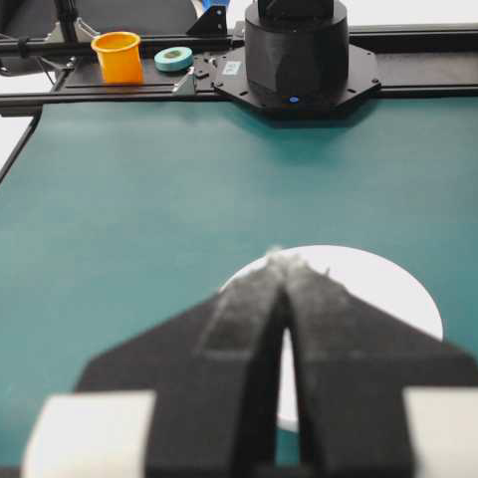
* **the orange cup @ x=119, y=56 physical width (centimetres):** 5.4
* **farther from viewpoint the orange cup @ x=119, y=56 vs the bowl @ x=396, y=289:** orange cup
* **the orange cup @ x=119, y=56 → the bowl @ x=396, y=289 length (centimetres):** 53.7
